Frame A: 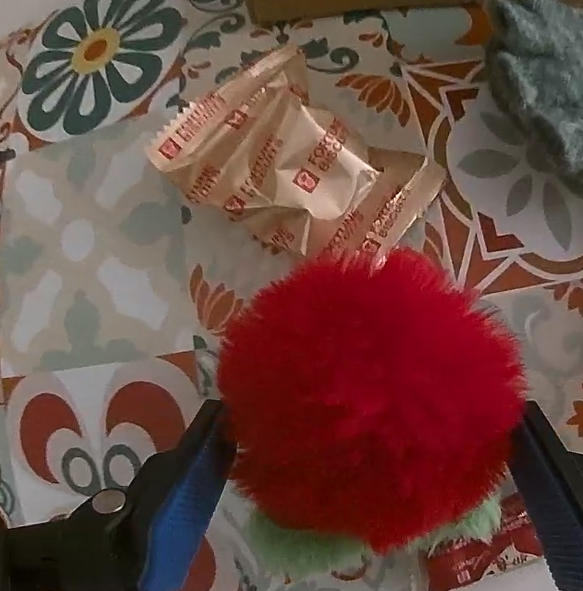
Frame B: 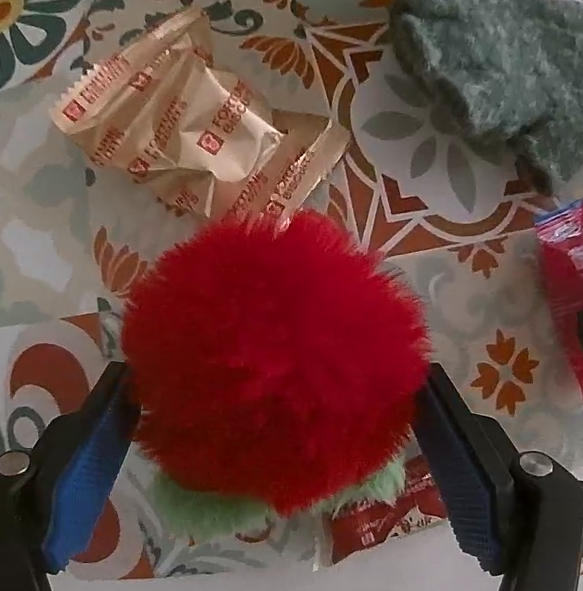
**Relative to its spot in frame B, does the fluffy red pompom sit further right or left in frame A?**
right

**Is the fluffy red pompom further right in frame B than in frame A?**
no

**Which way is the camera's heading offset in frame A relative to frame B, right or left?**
left

